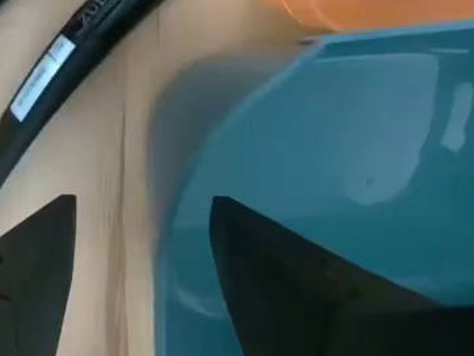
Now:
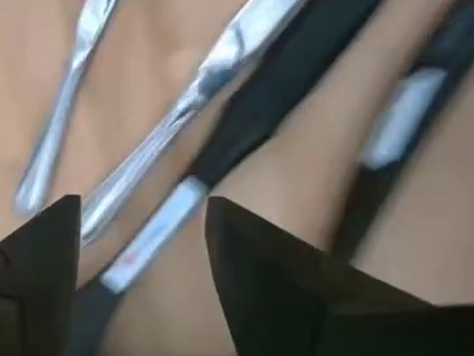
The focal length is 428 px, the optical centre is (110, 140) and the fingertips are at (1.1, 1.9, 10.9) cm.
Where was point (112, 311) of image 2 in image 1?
out of view
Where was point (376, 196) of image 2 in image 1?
[10, 147]
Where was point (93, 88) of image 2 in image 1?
out of view
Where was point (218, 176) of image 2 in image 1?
out of view
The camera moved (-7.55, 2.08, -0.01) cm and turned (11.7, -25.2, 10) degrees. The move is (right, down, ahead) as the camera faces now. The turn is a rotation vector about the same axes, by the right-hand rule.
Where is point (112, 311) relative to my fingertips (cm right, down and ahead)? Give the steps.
Match in image 1: out of view, so can't triangulate
Depth by eye: about 23.7 cm
Right of the camera = (x - centre x) * depth / focal length = (112 - 110) * 23.7 / 428 = 0.1 cm
Down from the camera = (y - centre y) * depth / focal length = (311 - 140) * 23.7 / 428 = 9.5 cm
From the fingertips = (right, down, depth) - fingertips = (0.1, 9.5, 23.7) - (1.1, 1.9, 10.9) = (-1.0, 7.6, 12.8) cm
If I closed now, would that point be between the fingertips? no
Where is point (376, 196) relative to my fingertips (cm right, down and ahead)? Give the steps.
Match in image 1: (10, 147)
Lens distortion: small
Corrected for the turn = (10, 147) rotated by (-11.7, 25.2, -10) degrees = (212, 238)
Parallax in x = 212 - 376 = -164 px
Pixels from centre = 212 - 110 = 102 px
Depth = (focal length * move right - pixels from centre * move ahead) / parallax = (428 * (-7.55) - 102 * (-0.01)) / (-164) = (-3231.4 - (-1.02)) / (-164) = -3230.38 / (-164) = 19.7 cm
Right of the camera = (x - centre x) * depth / focal length = (376 - 110) * 19.7 / 428 = 12.2 cm
Down from the camera = (y - centre y) * depth / focal length = (196 - 140) * 19.7 / 428 = 2.6 cm
From the fingertips = (right, down, depth) - fingertips = (12.2, 2.6, 19.7) - (1.1, 1.9, 10.9) = (11.1, 0.7, 8.8) cm
If I closed now, would that point be between the fingertips? no
